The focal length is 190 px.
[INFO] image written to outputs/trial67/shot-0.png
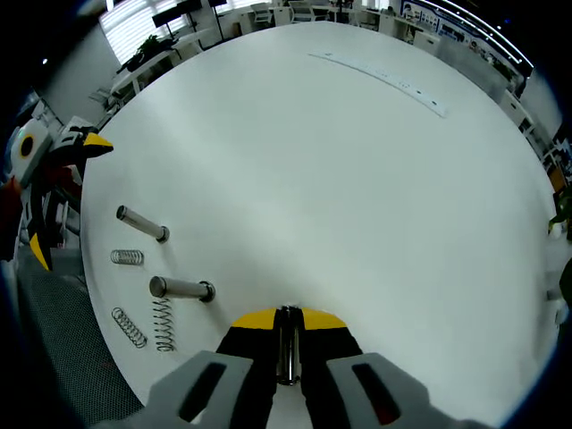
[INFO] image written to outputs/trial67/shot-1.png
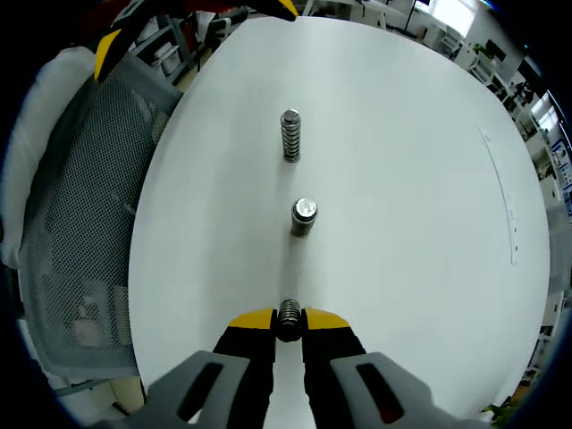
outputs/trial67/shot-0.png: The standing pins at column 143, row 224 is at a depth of 12.5 cm.
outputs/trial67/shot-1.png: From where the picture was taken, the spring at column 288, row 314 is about 10.6 cm away.
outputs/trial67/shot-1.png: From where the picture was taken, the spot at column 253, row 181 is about 17.7 cm away.
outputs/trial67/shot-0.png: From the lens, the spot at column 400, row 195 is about 15.0 cm away.
